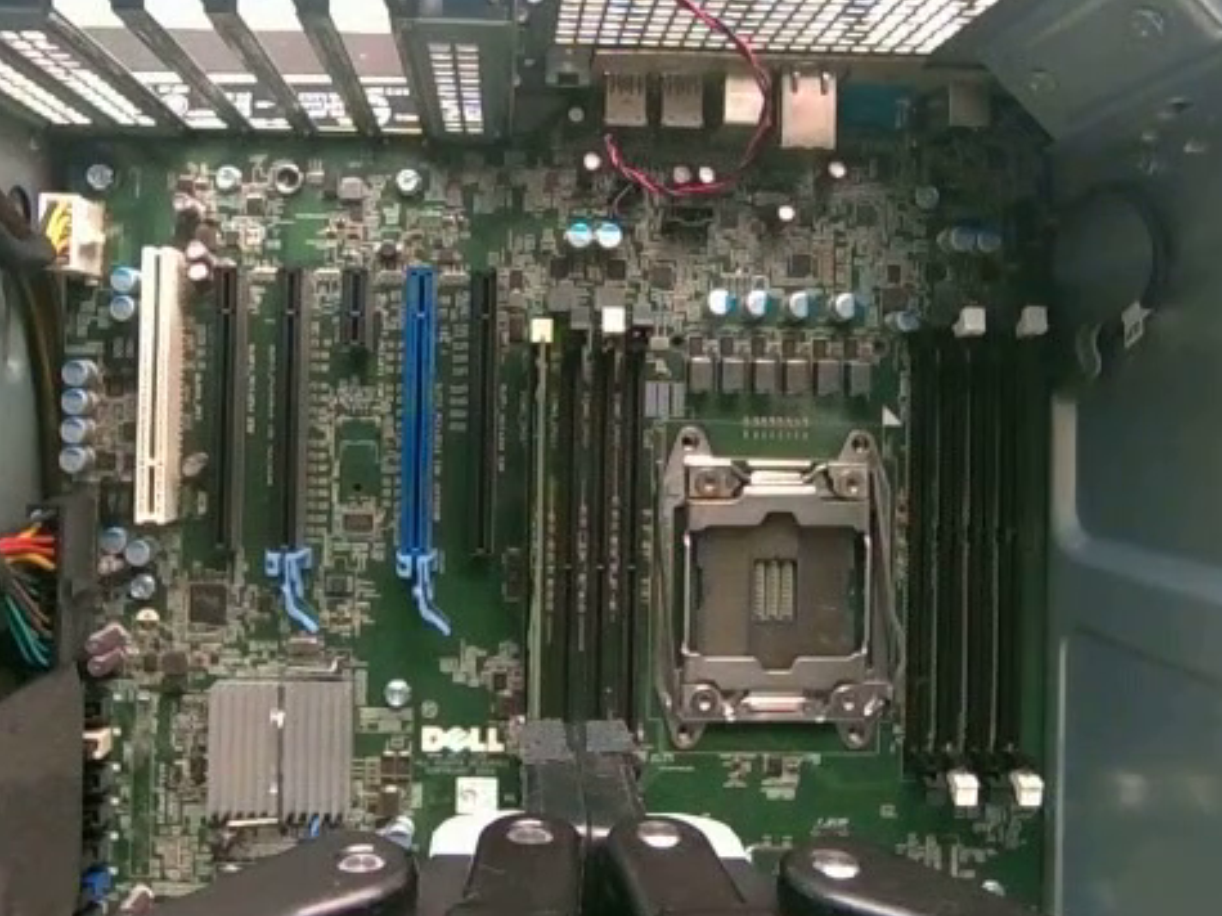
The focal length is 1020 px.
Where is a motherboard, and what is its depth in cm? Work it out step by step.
Location: (477, 446)
Edges: (101, 501), (1043, 493)
Apparent span = √((1043 − 101)² + (501 − 493)²) = 942 px
Physical span ≈ 30.7 cm
Distance from the camera = focal length × physical span ÷ apparent span = 1020 × 30.7 ÷ 942 = 33.2 cm
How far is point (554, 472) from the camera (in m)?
0.328
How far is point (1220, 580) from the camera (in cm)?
25.7
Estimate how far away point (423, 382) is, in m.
0.320
